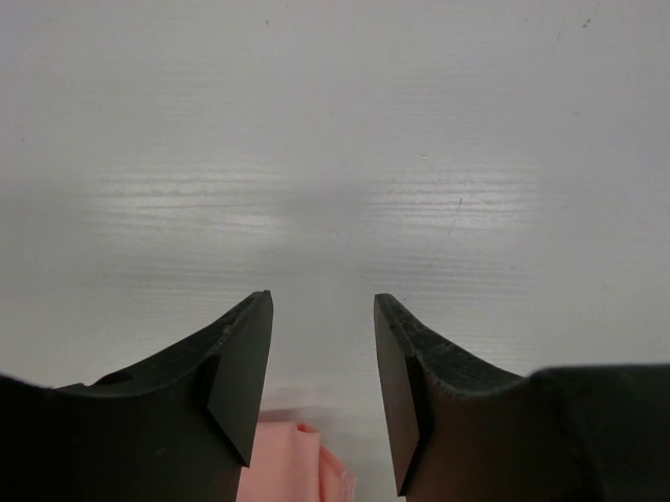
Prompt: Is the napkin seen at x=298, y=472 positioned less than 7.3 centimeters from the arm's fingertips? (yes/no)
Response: No.

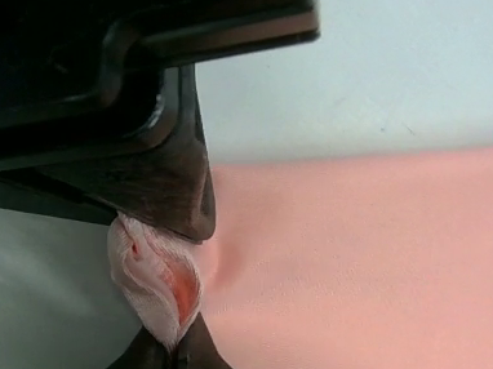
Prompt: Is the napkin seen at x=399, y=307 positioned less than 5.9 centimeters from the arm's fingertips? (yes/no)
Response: No.

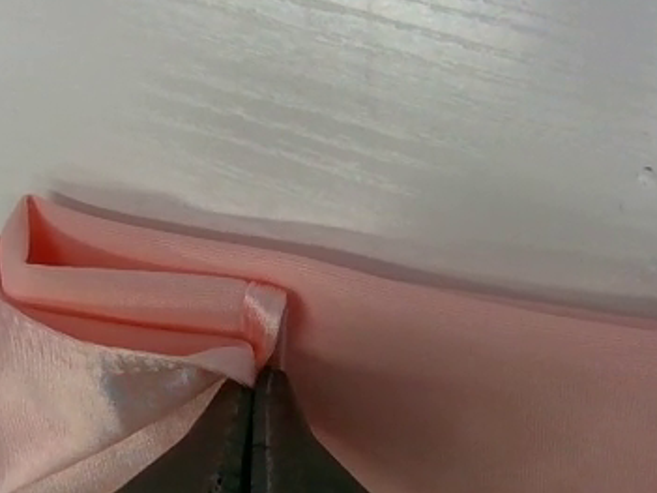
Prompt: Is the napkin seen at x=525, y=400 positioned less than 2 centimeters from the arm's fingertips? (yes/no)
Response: No.

